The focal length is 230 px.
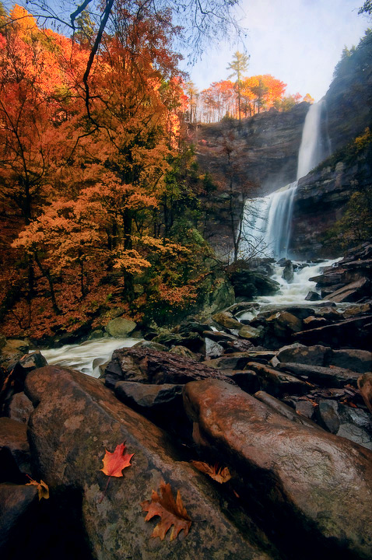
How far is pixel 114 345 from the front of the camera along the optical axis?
25.0ft

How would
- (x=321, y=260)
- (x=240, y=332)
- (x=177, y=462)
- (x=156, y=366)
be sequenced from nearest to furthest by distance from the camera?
(x=177, y=462) → (x=156, y=366) → (x=240, y=332) → (x=321, y=260)

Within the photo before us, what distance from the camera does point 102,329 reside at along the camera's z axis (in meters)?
9.00

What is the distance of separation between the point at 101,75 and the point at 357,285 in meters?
13.5

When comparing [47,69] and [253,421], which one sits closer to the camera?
[253,421]

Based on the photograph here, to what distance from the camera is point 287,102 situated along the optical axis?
50219 mm

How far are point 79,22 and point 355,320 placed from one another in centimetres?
848

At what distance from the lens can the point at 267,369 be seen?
454 cm

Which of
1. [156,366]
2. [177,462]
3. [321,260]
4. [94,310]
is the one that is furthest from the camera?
[321,260]

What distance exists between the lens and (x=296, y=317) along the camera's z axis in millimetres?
7258

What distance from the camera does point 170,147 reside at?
12734mm

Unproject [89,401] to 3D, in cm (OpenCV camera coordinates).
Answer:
(-97, 122, 229)

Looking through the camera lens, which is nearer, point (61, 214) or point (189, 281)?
point (61, 214)

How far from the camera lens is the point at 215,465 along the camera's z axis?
2.08m

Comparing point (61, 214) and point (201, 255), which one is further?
point (201, 255)

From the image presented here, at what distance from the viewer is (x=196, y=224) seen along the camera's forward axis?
16.7 meters

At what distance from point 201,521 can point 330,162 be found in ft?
105

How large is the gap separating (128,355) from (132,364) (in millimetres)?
225

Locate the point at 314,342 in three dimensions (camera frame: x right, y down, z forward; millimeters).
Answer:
(3614, 1758, 6410)

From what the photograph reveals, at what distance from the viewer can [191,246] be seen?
41.0ft

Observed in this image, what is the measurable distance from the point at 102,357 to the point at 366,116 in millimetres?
42528

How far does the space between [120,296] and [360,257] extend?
13.8m

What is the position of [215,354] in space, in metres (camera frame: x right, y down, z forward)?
(0.77, 1.97, 6.06)
